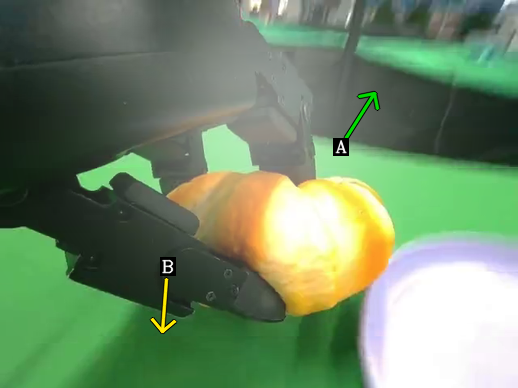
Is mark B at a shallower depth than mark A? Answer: Yep
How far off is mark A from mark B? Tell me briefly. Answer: It comes to 73.6 cm.
